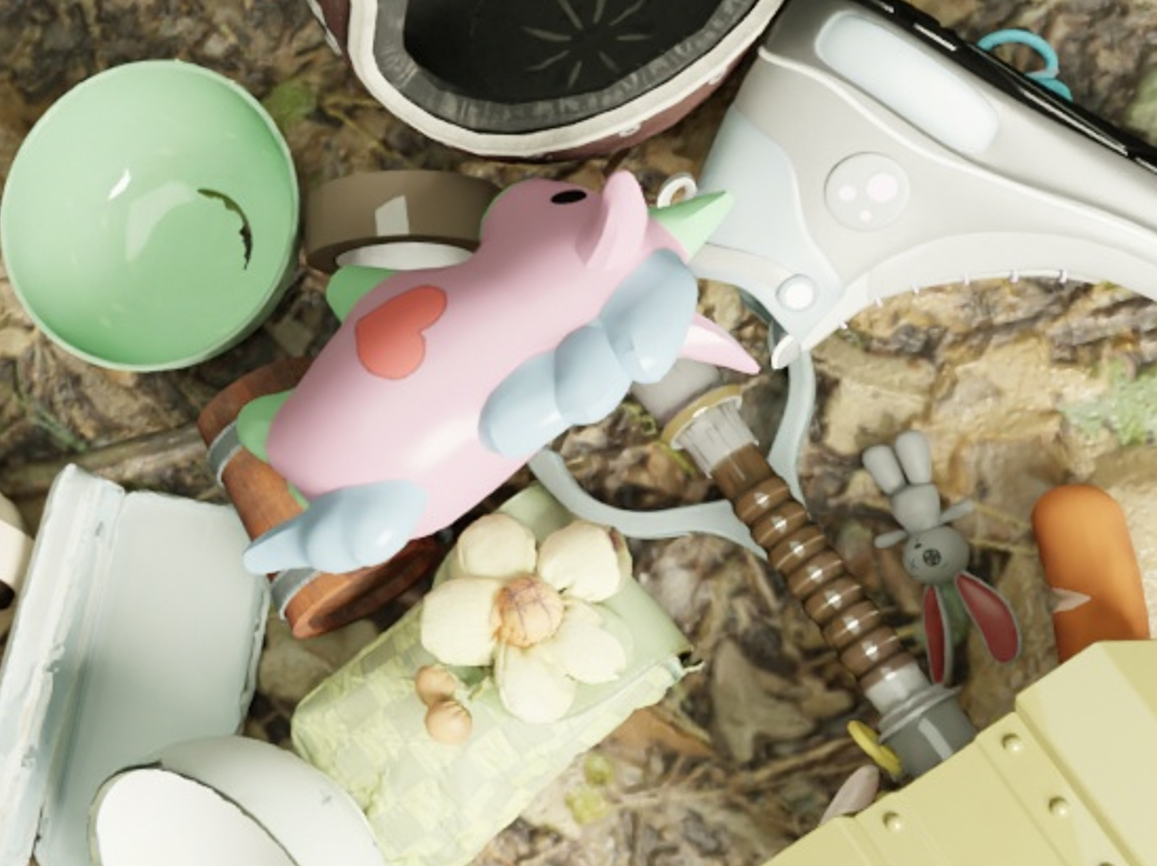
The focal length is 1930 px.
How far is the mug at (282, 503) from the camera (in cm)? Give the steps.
Endpoints: (224, 389), (382, 609)
Real size: about 12.8 cm
Apparent size = sqrt((382 - 224)^2 + (609 - 389)^2) = 271 px
Distance from the camera = focal length * real size / apparent size = 1930 * 12.8 / 271 = 91.2 cm
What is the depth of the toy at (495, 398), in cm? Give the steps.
Endpoints: (245, 441), (731, 194)
Real size: about 22.6 cm
Apparent size = sqrt((731 - 245)^2 + (441 - 194)^2) = 545 px
Distance from the camera = focal length * real size / apparent size = 1930 * 22.6 / 545 = 80.0 cm
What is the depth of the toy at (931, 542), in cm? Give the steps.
Endpoints: (905, 430), (1002, 663)
Real size: about 11.1 cm
Apparent size = sqrt((1002 - 905)^2 + (663 - 430)^2) = 252 px
Distance from the camera = focal length * real size / apparent size = 1930 * 11.1 / 252 = 85.0 cm
